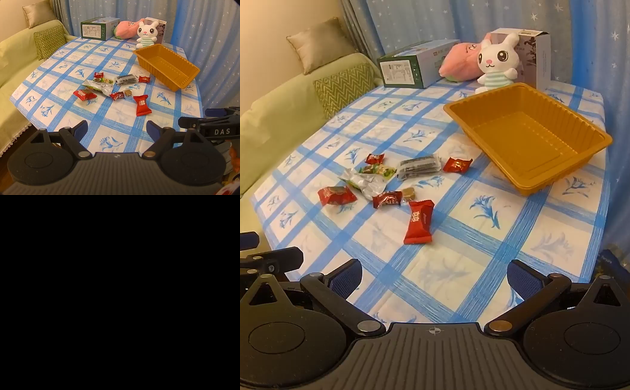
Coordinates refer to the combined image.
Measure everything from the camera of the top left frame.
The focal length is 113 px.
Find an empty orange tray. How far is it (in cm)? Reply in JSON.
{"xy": [151, 51], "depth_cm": 53.1}
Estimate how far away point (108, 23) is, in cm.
62.9
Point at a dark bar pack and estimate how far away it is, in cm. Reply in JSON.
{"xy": [125, 79], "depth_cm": 41.3}
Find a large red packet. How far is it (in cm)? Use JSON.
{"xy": [142, 105], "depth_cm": 33.4}
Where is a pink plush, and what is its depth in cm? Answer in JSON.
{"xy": [127, 29], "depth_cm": 64.6}
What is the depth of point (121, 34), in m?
0.644
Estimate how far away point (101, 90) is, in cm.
37.7
